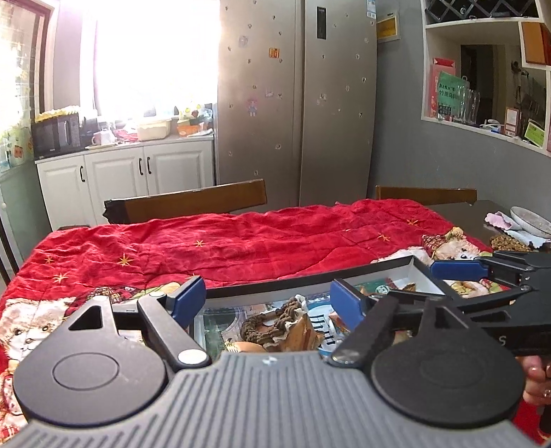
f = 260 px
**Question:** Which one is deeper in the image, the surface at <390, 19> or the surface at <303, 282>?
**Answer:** The surface at <390, 19>

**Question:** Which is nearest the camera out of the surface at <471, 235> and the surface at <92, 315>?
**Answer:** The surface at <92, 315>

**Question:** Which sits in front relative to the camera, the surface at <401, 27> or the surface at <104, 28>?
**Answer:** The surface at <401, 27>

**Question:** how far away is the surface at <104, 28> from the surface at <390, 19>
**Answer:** 2178 mm

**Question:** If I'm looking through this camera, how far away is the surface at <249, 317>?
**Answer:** 295 mm

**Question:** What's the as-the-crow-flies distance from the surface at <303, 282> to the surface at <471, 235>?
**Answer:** 512 mm

